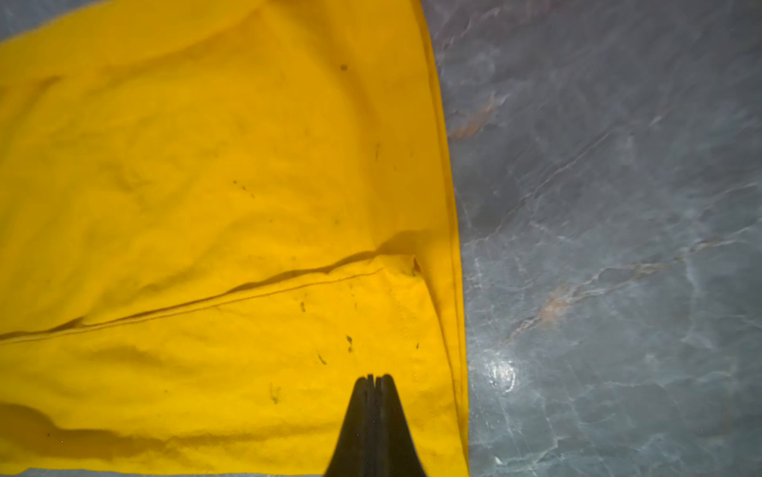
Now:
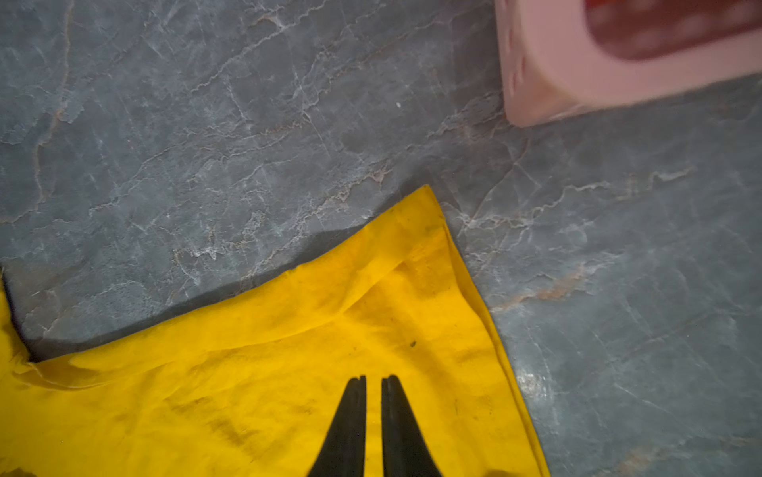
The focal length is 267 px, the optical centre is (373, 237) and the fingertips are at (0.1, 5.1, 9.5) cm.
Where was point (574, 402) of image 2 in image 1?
[494, 248]
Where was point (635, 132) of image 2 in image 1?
out of view
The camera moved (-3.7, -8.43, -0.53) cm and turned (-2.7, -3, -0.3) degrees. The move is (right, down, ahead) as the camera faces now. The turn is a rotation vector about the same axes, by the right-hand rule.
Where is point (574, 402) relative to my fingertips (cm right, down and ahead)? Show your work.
Match in image 1: (494, 248)
Lens distortion: small
Without the rotation = (494, 248) rotated by (2.7, 3, 0.3) degrees = (511, 236)
Disparity in y = 236 - 402 = -166 px
Pixels from centre = 236 - 237 = -1 px
Depth = (focal length * move down - pixels from centre * move ahead) / disparity = (267 * (-8.43) - (-1) * (-0.53)) / (-166) = (-2250.81 - 0.53) / (-166) = -2251.34 / (-166) = 13.6 cm
Right of the camera: about 10.3 cm
Down from the camera: about 7.8 cm
From the fingertips = (right, down, depth) - fingertips = (10.3, 7.8, 13.6) - (0.1, 5.1, 9.5) = (10.2, 2.7, 4.1) cm
If I closed now, would that point be between the fingertips? no
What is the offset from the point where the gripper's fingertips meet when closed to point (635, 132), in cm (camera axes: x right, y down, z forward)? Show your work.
Match in image 1: out of view, so can't triangulate
Depth by eye: about 11.8 cm
Right of the camera: about 11.6 cm
Down from the camera: about -4.3 cm
From the fingertips = (right, down, depth) - fingertips = (11.6, -4.3, 11.8) - (0.1, 5.1, 9.5) = (11.5, -9.4, 2.3) cm
If I closed now, would that point be between the fingertips? no
